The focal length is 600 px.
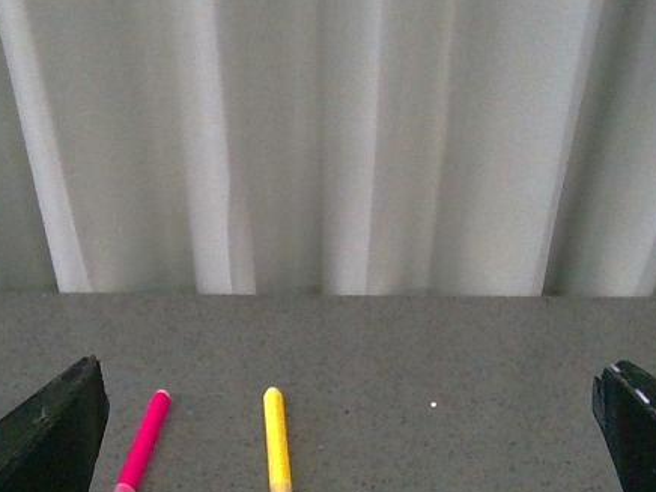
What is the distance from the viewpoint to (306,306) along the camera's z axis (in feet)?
2.074

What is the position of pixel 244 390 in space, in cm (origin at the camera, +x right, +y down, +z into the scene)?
(-7.2, 12.4, 51.3)

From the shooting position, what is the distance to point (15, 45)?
1.614 ft

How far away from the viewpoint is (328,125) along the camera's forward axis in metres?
0.578

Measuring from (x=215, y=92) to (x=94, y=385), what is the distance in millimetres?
462

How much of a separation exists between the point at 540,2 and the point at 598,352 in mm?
319

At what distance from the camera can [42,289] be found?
691mm

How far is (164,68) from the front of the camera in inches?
21.62

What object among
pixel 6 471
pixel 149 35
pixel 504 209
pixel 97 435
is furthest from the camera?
pixel 504 209

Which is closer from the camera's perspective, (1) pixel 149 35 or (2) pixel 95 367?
(2) pixel 95 367

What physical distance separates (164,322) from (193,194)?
0.435ft

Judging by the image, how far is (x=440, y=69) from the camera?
56.2 centimetres

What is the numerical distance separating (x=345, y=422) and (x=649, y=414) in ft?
1.357

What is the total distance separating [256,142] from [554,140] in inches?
10.94

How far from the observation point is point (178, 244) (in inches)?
25.78

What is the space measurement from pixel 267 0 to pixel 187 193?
7.97 inches

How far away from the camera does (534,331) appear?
598mm

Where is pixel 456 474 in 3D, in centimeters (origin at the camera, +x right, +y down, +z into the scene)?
(9.3, 16.6, 43.9)

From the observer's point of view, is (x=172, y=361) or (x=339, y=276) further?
(x=339, y=276)

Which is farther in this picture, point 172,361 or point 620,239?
point 620,239

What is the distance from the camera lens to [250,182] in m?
0.593

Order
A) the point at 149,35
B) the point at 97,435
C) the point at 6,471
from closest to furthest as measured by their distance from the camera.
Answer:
the point at 6,471 < the point at 97,435 < the point at 149,35

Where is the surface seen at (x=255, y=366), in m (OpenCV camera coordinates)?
(-0.067, 0.109, 0.542)
